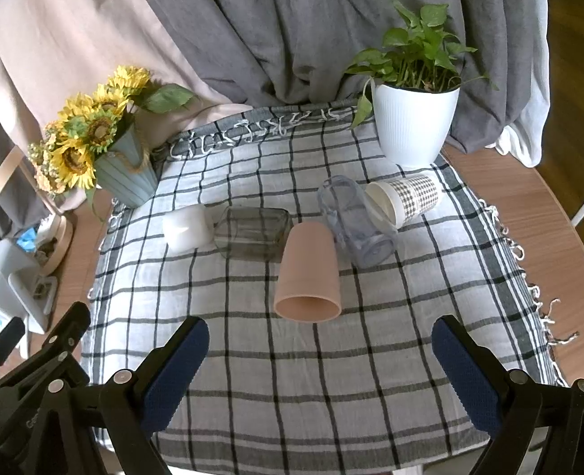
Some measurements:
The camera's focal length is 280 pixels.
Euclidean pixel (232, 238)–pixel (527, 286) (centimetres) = 44.2
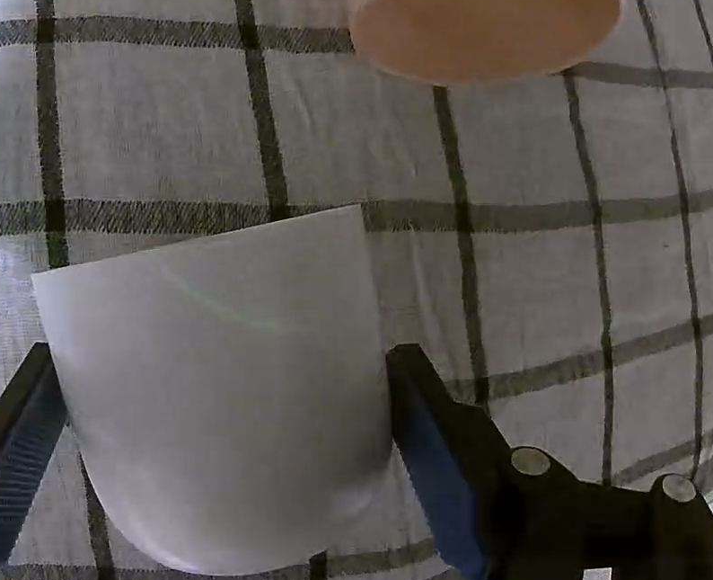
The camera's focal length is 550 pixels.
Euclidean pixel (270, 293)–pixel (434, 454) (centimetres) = 4.1
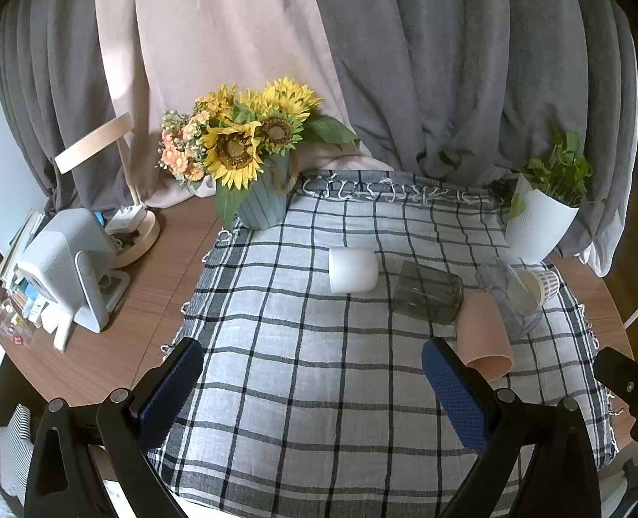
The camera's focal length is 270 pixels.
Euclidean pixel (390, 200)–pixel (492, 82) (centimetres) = 34.1
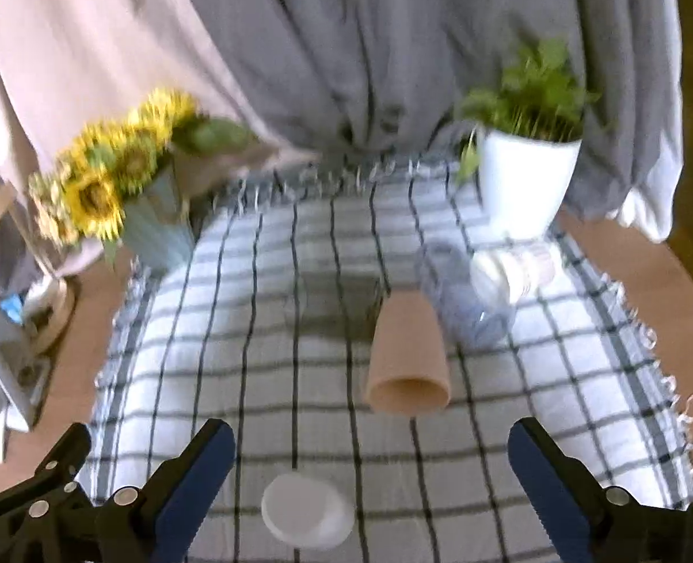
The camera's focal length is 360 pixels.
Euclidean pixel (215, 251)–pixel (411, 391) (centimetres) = 39.7
